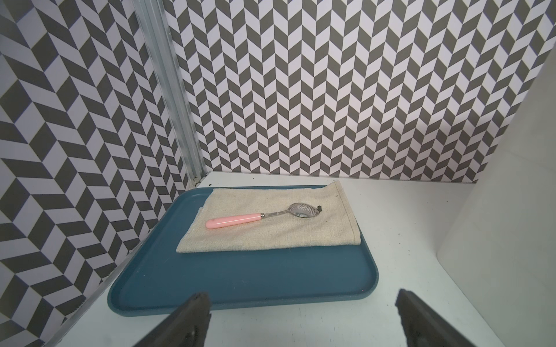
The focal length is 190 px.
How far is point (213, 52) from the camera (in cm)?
39.0
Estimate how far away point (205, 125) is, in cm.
46.8
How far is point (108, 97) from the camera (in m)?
0.29
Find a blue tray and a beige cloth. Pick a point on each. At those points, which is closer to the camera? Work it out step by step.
Blue tray: at (246, 278), depth ≈ 24.5 cm
Beige cloth: at (286, 230), depth ≈ 29.5 cm
Comparison: 24.5 < 29.5
Closer: blue tray
